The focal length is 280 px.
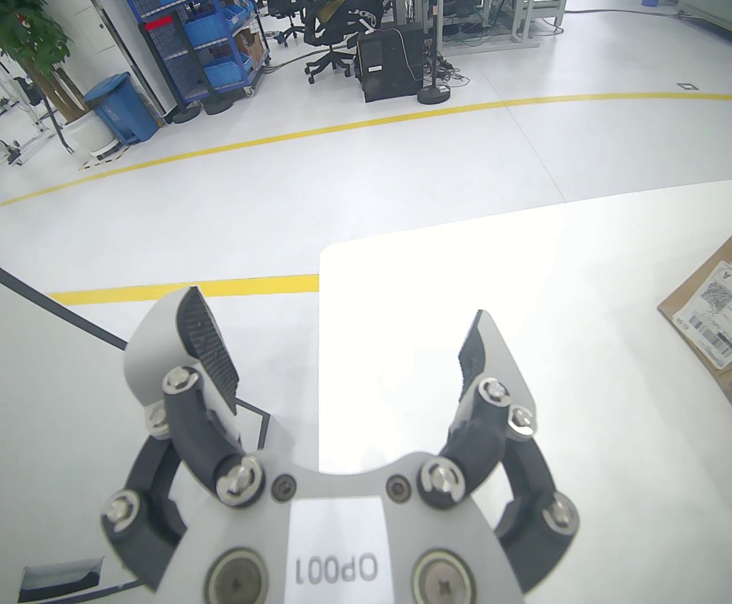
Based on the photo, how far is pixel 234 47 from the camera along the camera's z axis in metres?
2.472

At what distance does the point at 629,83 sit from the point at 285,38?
14.339 ft

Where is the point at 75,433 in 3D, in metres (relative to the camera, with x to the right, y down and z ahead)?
(-0.342, 0.171, 0.317)

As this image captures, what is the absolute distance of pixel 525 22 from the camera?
7.862ft

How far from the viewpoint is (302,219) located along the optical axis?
1.584 metres

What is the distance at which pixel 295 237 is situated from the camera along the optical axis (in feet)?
4.952

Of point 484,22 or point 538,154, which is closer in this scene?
point 538,154

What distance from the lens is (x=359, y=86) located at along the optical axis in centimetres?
250.4

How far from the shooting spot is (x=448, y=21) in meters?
2.799

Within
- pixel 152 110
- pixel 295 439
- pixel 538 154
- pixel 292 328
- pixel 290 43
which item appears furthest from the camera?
pixel 290 43

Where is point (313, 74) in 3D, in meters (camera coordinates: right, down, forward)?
(-0.359, -2.356, 2.788)

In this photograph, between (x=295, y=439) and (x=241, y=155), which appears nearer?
(x=295, y=439)

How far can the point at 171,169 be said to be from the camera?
89.69 inches

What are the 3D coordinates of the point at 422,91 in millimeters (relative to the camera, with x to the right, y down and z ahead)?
(595, -1636, 2102)

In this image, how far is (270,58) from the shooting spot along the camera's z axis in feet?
11.639

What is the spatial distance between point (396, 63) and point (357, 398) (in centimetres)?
260.9

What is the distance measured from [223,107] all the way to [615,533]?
3.727 meters

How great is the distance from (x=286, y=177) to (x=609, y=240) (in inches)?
72.12

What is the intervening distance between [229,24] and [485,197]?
2.960 meters

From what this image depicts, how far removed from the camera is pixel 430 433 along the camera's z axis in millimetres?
313

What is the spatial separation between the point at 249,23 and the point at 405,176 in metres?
3.036

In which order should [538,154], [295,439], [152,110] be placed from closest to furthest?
1. [295,439]
2. [538,154]
3. [152,110]

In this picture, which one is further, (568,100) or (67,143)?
(67,143)
